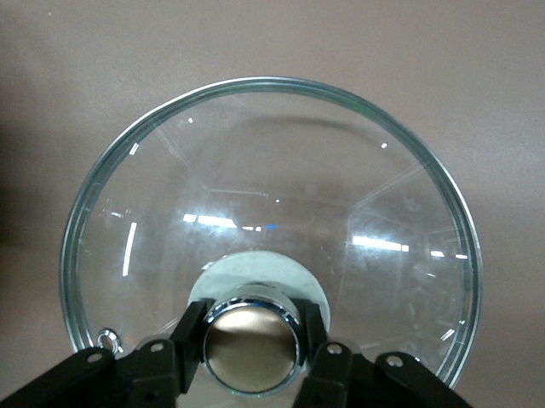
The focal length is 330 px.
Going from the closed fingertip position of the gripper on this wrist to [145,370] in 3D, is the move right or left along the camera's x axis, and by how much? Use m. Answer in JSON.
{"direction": "left", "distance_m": 0.029}

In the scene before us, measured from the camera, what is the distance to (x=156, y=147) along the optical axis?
254 millimetres

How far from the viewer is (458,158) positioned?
0.864ft

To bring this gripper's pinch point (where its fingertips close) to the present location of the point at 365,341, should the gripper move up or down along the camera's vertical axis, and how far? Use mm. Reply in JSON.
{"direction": "down", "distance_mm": 44}

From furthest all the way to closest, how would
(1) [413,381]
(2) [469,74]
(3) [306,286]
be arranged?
(2) [469,74], (3) [306,286], (1) [413,381]

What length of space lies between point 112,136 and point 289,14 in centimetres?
17.0

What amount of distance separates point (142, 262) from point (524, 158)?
0.32 meters

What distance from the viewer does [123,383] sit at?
0.10m

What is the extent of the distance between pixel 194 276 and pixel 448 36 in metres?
0.27

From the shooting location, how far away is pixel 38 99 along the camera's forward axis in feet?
0.87

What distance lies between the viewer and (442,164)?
181mm

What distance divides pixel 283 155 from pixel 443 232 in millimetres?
134

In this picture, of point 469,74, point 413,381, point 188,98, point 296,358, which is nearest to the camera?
point 413,381

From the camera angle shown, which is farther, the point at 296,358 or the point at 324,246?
the point at 324,246

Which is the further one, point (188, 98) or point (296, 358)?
point (188, 98)

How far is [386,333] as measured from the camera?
259 millimetres

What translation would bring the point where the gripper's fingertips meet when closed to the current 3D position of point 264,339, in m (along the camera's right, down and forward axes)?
(0.006, -0.010, -0.033)

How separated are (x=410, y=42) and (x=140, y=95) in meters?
0.22

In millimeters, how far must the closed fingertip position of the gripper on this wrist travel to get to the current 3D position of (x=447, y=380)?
118

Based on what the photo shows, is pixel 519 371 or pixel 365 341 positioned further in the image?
pixel 519 371

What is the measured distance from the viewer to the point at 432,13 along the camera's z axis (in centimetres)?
24.8

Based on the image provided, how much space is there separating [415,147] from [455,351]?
12.0 cm

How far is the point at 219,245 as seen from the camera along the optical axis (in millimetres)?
269

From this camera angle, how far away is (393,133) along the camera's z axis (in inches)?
7.42

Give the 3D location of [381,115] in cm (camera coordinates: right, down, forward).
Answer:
(5.9, -5.2, 18.5)

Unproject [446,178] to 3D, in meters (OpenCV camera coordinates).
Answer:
(0.095, -0.016, 0.181)

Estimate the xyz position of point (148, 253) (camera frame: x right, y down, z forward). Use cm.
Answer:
(-10.1, 3.7, 26.4)
